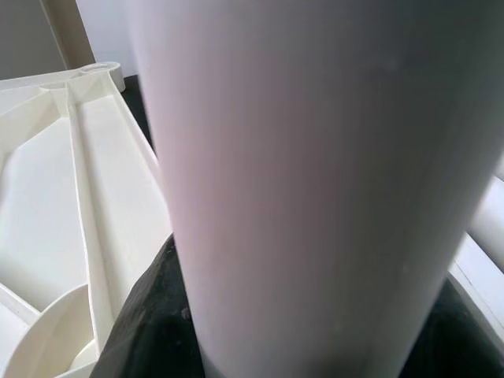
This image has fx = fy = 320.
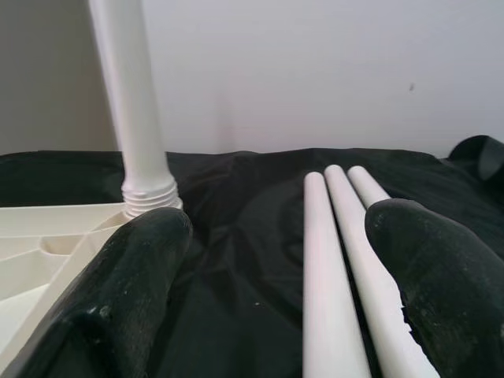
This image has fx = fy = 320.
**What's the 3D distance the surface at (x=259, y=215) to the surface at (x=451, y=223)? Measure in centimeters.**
32.9 centimetres

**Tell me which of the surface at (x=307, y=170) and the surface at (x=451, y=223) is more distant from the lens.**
the surface at (x=307, y=170)

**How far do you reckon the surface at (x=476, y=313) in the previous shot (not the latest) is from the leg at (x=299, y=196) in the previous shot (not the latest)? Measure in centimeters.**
4.6 centimetres

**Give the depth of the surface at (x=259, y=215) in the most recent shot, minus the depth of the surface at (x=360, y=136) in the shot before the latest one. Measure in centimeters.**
35.6 centimetres

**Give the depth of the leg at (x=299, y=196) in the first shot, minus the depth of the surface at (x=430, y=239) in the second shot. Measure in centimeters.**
-2.2 centimetres

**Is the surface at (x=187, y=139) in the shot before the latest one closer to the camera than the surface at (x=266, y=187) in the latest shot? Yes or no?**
yes

